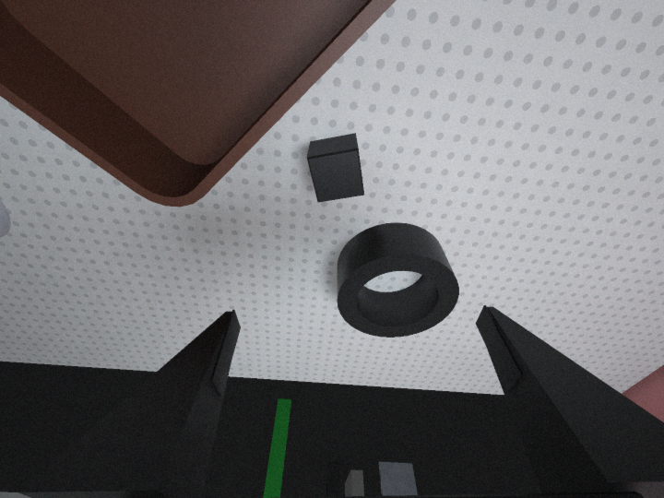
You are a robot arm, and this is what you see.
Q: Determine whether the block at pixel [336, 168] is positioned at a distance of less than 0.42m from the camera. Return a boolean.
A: true
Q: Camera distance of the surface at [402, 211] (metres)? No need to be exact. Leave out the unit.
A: 0.27
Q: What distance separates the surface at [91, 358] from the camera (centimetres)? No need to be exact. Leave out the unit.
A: 43
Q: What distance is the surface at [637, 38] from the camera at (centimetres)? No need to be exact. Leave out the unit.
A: 19
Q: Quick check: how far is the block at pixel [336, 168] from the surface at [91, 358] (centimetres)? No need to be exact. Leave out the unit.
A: 47
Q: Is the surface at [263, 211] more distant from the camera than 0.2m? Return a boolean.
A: true
